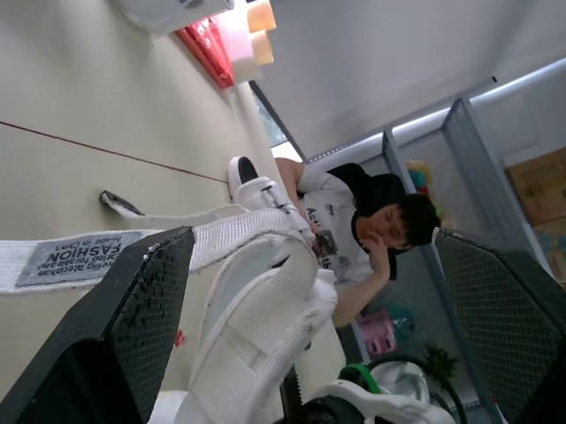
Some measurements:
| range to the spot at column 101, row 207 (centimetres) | 21.1 |
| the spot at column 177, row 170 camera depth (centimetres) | 32.6 |
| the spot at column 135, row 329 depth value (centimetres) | 6.6 |
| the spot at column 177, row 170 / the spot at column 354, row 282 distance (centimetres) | 89.2 |
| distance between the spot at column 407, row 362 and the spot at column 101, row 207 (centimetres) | 22.6 |
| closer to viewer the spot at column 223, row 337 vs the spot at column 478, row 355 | spot at column 478, row 355 |
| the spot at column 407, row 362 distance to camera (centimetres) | 23.8 |
